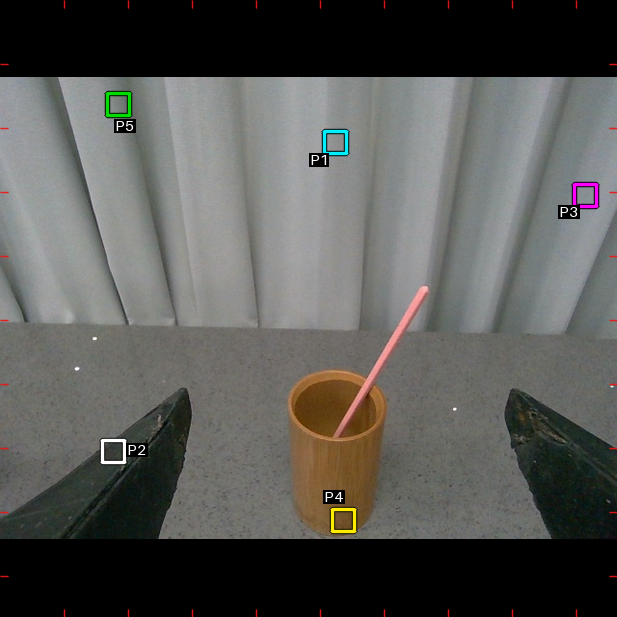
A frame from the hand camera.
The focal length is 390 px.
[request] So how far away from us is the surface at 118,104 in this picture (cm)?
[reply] 47.7 cm
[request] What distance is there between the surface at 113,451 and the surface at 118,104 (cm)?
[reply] 53.5 cm
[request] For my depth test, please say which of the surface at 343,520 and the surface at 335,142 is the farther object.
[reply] the surface at 335,142
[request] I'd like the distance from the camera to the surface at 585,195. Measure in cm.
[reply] 54.5 cm
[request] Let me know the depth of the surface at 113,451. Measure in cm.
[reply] 7.4 cm
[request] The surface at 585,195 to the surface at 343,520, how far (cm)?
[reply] 54.9 cm
